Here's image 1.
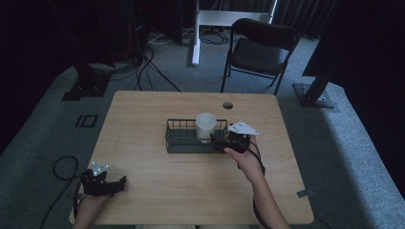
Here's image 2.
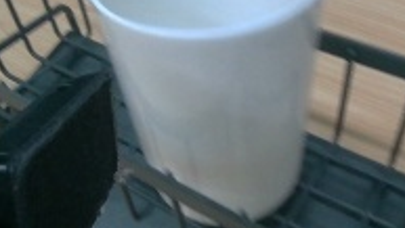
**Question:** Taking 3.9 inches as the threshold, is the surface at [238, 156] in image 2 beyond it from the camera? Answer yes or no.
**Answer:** Yes.

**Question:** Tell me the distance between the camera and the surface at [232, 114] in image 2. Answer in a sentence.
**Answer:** Along the camera's viewing axis, the surface at [232, 114] in image 2 is 5.3 inches out.

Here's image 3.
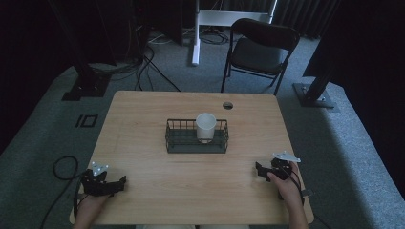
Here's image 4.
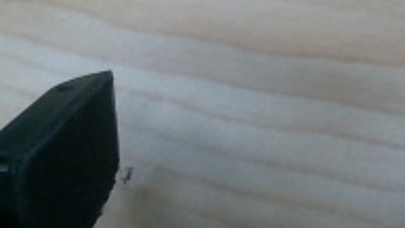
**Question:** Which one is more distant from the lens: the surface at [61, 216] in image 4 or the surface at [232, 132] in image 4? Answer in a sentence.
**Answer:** In terms of distance to the camera, between the surface at [61, 216] in image 4 and the surface at [232, 132] in image 4 the larger belongs to the surface at [232, 132] in image 4.

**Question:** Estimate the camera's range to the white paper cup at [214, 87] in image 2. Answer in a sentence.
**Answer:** Relative to the camera, the white paper cup at [214, 87] in image 2 sits at a depth of 4.9 inches.

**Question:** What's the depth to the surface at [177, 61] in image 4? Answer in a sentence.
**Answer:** From the look of it, the surface at [177, 61] in image 4 is 4.9 inches from the camera.

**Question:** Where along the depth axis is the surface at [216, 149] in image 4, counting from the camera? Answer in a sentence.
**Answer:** From the look of it, the surface at [216, 149] in image 4 is 4.4 inches from the camera.

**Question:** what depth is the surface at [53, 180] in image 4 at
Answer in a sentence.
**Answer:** The camera is separated from the surface at [53, 180] in image 4 by 2.9 inches.

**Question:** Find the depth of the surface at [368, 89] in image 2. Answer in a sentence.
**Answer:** The camera's distance to the surface at [368, 89] in image 2 comes out to 11.7 inches.

